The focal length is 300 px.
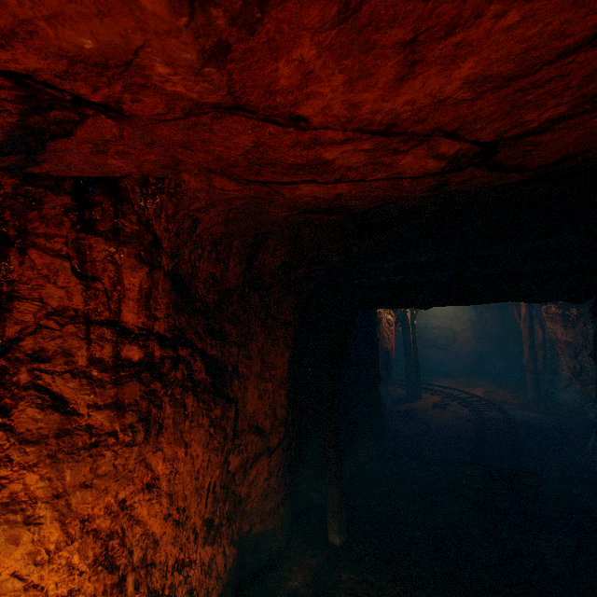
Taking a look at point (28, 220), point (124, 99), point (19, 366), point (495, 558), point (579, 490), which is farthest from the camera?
point (579, 490)

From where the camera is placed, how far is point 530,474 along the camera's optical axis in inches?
191

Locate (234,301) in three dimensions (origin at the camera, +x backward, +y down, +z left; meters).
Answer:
(-3.39, 0.04, 0.73)

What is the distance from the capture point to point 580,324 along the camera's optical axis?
7.87 meters

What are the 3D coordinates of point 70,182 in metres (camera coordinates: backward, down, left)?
(-1.72, -0.67, 1.32)

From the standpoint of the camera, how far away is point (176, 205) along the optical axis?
79.7 inches

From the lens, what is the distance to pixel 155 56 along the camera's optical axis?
35.0 inches

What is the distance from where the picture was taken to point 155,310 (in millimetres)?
2285

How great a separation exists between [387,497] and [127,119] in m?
6.89

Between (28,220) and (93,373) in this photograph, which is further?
(93,373)

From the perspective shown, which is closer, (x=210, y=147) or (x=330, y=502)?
(x=210, y=147)

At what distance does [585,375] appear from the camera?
825 cm

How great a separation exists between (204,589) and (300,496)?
8.65ft

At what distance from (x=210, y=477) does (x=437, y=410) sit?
8895mm

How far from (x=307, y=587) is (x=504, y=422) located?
7522mm

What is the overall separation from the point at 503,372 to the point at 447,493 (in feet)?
36.8

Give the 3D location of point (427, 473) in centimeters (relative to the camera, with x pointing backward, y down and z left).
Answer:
(-648, 380, -281)

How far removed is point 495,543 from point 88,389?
5.90 metres

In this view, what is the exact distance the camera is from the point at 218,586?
334cm

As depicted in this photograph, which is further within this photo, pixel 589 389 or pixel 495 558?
pixel 589 389

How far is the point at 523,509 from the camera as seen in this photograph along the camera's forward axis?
488 centimetres

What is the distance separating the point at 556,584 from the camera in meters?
3.82

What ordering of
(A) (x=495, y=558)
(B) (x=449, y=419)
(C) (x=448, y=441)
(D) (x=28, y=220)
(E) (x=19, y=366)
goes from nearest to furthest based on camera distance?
(D) (x=28, y=220) < (E) (x=19, y=366) < (A) (x=495, y=558) < (C) (x=448, y=441) < (B) (x=449, y=419)
